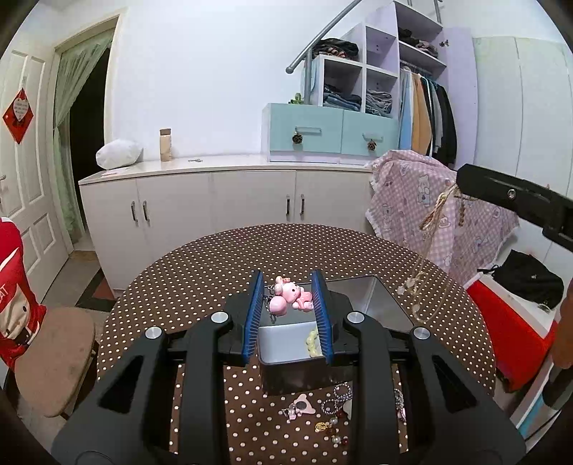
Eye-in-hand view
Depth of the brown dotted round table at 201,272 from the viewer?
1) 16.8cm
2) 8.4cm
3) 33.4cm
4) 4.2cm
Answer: 3
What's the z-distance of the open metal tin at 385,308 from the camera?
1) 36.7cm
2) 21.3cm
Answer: 2
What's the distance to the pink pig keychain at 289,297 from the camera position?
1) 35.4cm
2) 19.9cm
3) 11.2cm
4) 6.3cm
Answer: 3
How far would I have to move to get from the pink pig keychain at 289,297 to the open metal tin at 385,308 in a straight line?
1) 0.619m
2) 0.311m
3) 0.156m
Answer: 3
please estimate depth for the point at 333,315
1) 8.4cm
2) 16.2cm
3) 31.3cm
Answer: 1
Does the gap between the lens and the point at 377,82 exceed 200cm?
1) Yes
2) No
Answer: 2
